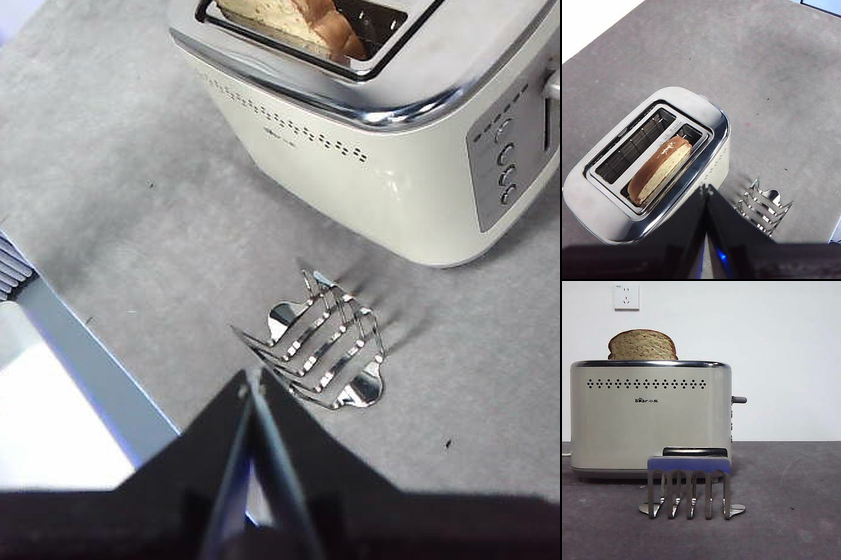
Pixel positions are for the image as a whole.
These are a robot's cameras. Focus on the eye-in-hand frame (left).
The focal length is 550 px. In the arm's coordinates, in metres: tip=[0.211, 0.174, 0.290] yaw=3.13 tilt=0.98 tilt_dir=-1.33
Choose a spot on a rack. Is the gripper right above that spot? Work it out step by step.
Rack: pixel (319, 345)
Going straight down, the gripper lands at: (409, 550)
Offset right in the picture ≈ -0.047 m
Offset up in the picture ≈ 0.144 m
Picture right, in the arm's axes = (cos(yaw), sin(yaw)) = (cos(3.13), sin(3.13)) = (-1.000, 0.012)
Picture up, in the arm's axes = (-sin(yaw), cos(yaw)) = (-0.012, -1.000)
Move = offset right * picture right + offset up * picture up = -0.047 * (-1.000, 0.012) + 0.144 * (-0.012, -1.000) = (0.045, -0.145) m
Goal = tip + move = (0.211, 0.174) + (0.045, -0.145) = (0.256, 0.029) m
Length of the move = sqrt(0.045^2 + (-0.145)^2) = 0.152 m
Lined up (within 0.02 m)? 0.152 >= 0.02, so no
